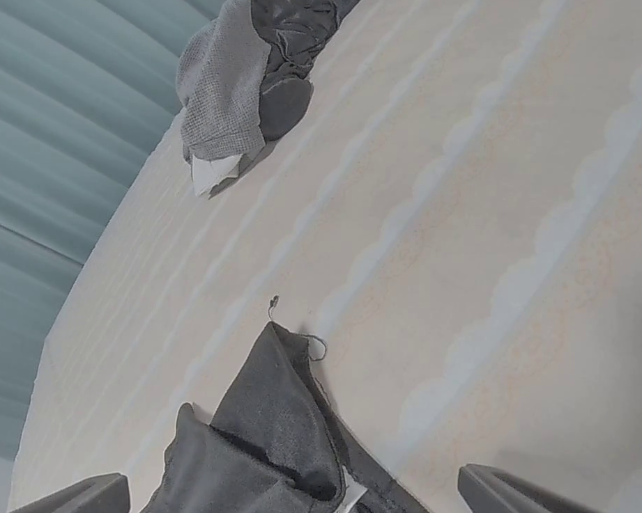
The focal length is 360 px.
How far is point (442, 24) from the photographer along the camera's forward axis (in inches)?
9.85

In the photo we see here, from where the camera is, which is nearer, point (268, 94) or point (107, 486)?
point (107, 486)

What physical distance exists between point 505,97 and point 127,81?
150.1 cm

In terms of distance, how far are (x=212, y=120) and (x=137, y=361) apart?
0.856 ft

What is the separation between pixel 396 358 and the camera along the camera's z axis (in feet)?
0.486

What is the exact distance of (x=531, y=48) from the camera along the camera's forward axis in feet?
0.581

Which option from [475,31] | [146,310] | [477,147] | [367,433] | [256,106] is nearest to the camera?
[367,433]

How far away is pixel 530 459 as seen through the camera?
0.094 m

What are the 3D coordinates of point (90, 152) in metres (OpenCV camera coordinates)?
(-0.926, -0.450, 1.288)

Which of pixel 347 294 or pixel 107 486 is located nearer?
pixel 107 486

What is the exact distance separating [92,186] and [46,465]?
3.954 feet

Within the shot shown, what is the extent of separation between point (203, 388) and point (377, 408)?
0.146m

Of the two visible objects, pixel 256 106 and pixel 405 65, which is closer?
pixel 405 65

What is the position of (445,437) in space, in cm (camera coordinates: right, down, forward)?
(4.6, 6.4, 11.7)

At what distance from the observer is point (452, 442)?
0.375 ft

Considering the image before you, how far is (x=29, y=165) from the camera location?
1.183 m

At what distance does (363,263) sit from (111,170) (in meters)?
1.513

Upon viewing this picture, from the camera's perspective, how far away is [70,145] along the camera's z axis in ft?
4.058

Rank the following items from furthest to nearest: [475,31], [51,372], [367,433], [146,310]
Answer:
[51,372] > [146,310] > [475,31] > [367,433]

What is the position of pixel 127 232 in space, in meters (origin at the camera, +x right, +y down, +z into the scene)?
(-0.438, -0.063, 0.759)

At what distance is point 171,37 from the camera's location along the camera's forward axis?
4.123 ft

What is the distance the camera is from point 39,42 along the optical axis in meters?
1.024

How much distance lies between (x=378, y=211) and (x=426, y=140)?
0.050 m
